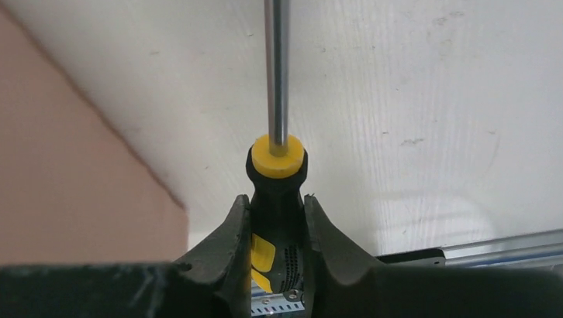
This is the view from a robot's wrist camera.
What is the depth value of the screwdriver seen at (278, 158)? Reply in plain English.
Close to 0.112m.
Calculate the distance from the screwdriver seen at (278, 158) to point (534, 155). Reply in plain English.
About 0.266m.
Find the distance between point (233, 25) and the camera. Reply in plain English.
Maybe 0.192m.
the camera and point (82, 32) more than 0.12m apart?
Yes
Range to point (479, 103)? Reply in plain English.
Maybe 0.235m.
